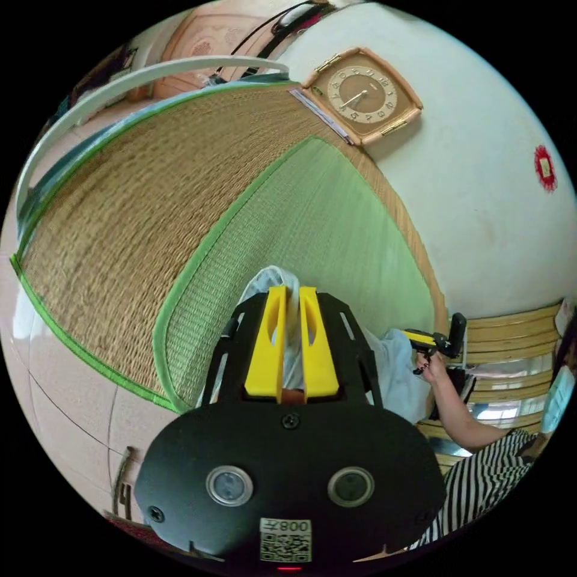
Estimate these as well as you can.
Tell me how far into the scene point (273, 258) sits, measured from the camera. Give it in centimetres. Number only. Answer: 26.9
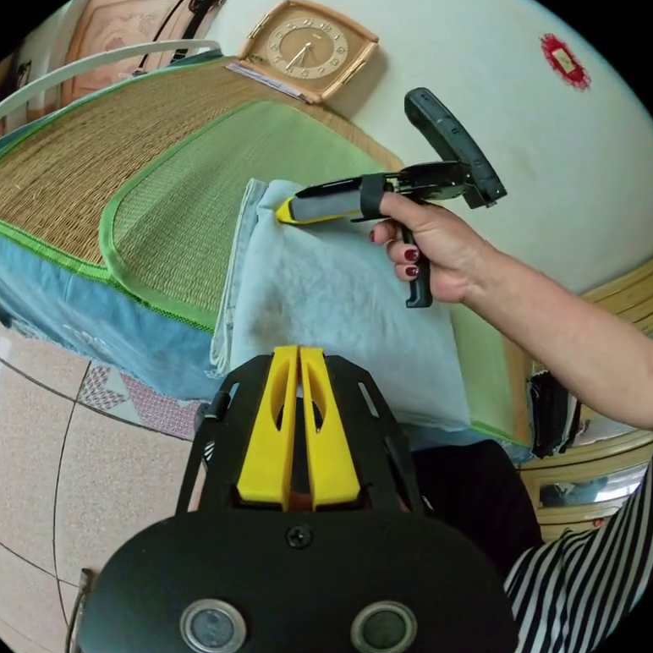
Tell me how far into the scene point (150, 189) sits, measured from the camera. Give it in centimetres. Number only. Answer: 23.2
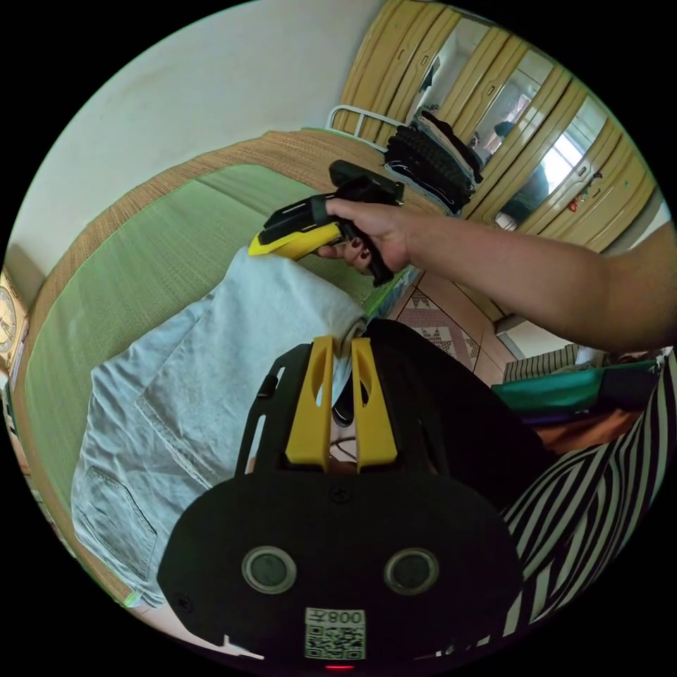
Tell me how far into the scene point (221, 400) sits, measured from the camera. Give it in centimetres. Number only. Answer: 30.0
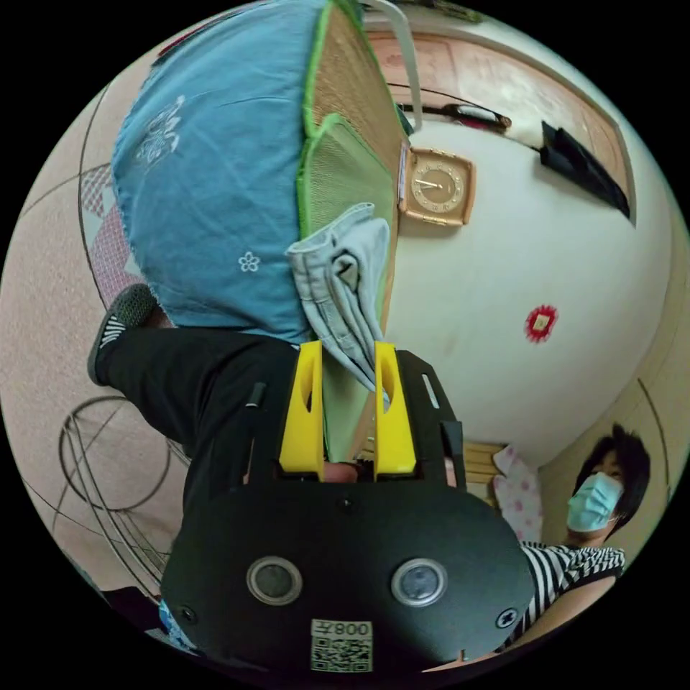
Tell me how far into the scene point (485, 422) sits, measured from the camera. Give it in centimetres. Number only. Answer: 192.6
